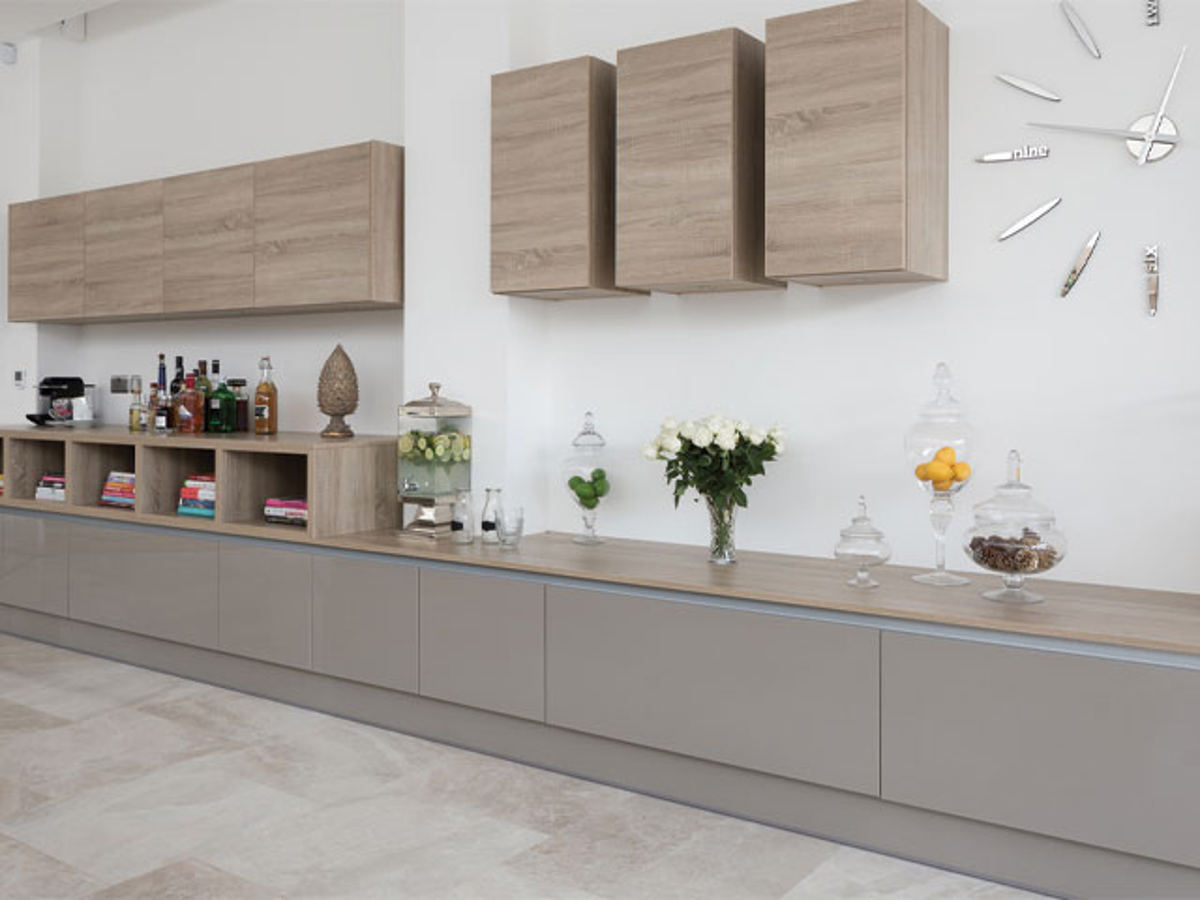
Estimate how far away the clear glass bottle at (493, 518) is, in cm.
360.9
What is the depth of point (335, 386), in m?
4.26
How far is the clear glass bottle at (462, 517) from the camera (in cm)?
367.2
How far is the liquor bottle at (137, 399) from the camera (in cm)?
495.5
